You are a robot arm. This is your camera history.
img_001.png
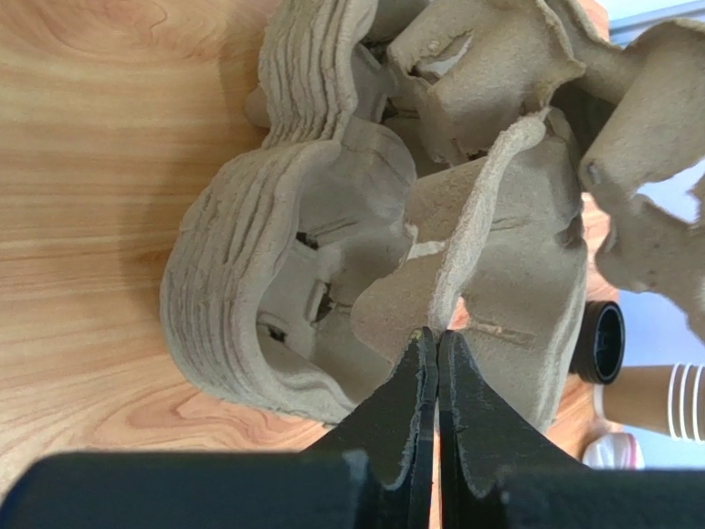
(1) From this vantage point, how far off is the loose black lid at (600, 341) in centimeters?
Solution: 61.1 cm
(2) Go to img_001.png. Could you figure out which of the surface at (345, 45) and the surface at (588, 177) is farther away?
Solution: the surface at (345, 45)
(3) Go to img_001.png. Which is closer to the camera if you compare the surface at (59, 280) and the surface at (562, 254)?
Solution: the surface at (562, 254)
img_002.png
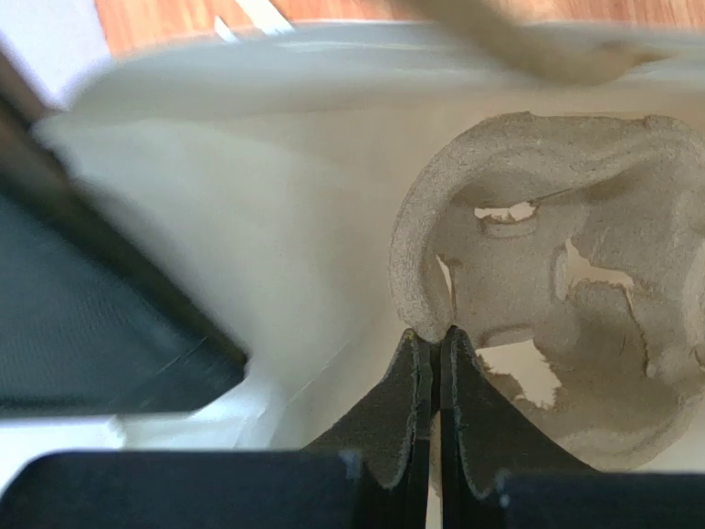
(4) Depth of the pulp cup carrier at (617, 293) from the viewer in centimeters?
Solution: 15.7 cm
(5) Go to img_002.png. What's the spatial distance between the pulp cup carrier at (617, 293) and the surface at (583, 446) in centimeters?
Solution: 4.3 cm
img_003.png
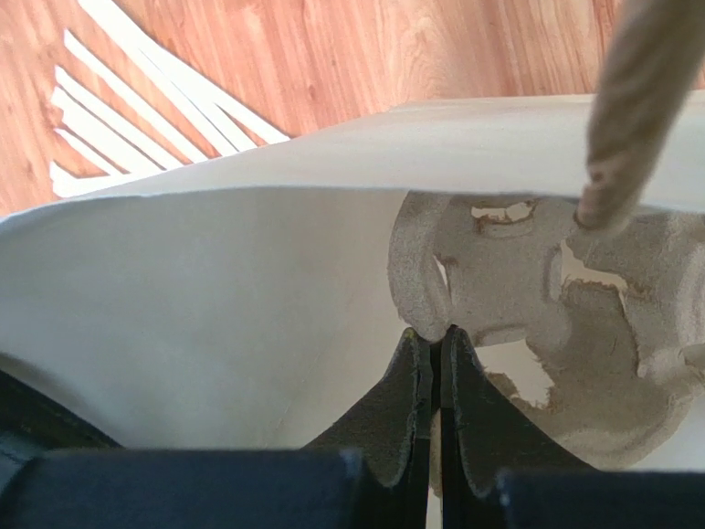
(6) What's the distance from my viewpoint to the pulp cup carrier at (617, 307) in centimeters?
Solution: 15.5 cm
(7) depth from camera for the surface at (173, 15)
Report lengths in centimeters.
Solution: 46.3 cm
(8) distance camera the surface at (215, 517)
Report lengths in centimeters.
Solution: 3.2 cm
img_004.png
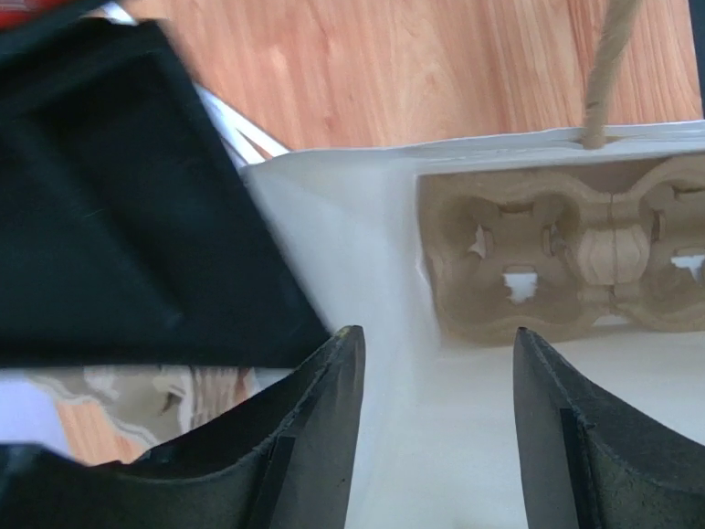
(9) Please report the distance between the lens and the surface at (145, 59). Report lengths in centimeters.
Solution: 10.1 cm
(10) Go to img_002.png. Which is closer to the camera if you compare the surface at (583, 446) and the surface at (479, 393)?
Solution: the surface at (479, 393)
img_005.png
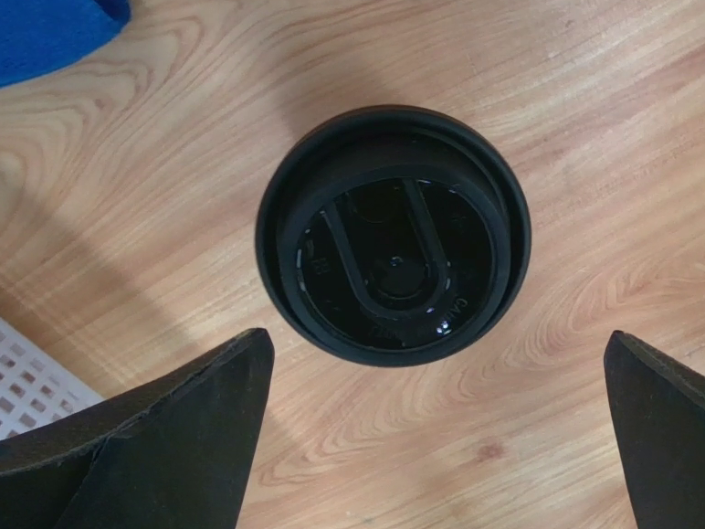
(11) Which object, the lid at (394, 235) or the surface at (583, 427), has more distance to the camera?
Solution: the surface at (583, 427)
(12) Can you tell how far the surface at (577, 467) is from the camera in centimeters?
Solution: 34.5 cm
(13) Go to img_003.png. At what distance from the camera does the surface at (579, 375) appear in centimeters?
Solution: 16.0 cm
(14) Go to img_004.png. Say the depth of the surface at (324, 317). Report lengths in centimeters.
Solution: 13.6 cm
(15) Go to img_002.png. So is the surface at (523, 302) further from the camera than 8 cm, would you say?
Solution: yep
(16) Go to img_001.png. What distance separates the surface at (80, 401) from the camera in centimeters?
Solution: 24.6 cm
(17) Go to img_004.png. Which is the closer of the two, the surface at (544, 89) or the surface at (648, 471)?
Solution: the surface at (648, 471)
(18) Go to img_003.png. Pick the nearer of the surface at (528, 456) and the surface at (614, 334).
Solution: the surface at (528, 456)
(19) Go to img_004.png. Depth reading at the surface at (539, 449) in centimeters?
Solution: 10.9 cm
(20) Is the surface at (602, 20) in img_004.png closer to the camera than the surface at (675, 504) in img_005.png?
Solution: nope
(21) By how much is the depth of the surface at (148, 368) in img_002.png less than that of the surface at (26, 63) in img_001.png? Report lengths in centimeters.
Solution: 14.4 cm
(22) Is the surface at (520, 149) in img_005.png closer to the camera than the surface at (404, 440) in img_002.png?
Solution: nope
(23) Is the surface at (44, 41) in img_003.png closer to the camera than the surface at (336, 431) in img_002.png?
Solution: nope
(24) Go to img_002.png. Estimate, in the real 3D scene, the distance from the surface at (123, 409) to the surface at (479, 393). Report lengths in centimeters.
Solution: 5.5 cm
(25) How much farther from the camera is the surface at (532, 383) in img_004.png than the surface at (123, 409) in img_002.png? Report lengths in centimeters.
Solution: 2.4 cm
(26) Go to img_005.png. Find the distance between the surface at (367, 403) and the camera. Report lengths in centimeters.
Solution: 33.1 cm
